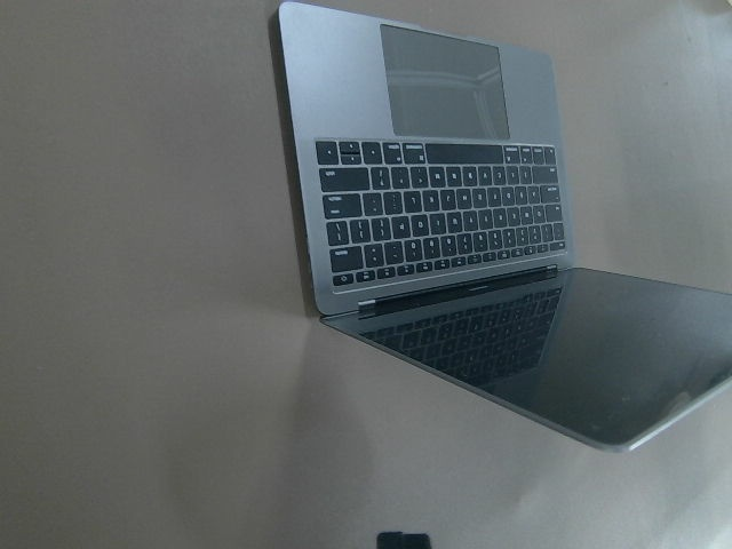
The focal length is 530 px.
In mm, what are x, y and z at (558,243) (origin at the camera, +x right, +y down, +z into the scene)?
(187, -34, 517)

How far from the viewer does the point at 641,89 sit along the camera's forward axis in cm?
64.9

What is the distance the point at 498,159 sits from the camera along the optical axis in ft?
1.53

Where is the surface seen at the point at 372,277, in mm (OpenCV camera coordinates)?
(4, 0, 381)

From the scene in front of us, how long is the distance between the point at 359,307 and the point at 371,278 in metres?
0.02

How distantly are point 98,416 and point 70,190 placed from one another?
0.395ft

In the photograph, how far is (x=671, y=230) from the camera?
2.237 ft

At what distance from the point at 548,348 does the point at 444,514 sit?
0.663 feet

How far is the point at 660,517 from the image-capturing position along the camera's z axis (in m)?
0.63

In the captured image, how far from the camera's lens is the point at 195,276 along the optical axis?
1.035ft

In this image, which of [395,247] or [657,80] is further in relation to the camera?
[657,80]

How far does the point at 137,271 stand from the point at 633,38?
638mm

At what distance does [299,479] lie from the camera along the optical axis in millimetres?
350

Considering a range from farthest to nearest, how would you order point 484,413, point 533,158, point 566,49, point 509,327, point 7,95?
point 566,49 → point 533,158 → point 484,413 → point 509,327 → point 7,95

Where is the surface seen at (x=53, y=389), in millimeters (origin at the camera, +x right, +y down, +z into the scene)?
(-159, 57, 270)

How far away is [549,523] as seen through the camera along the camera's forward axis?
1.656ft

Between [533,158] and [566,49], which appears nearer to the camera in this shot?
[533,158]

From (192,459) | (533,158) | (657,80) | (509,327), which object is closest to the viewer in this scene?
(192,459)

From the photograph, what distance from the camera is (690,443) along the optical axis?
68.6cm

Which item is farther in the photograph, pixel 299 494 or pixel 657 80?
pixel 657 80

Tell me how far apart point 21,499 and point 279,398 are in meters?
0.14

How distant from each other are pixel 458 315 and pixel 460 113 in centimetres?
18.2

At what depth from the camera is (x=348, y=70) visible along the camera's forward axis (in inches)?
14.87
